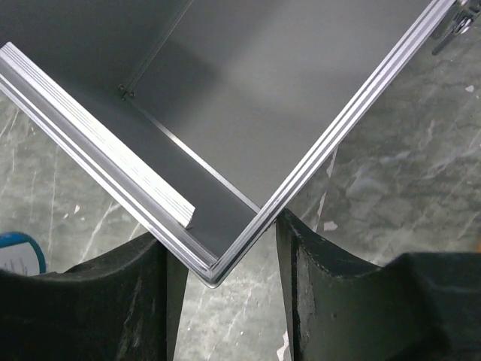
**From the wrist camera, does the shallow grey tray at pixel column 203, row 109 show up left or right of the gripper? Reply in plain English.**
Left, I think.

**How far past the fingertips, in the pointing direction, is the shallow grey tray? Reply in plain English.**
Still 9.5 cm.

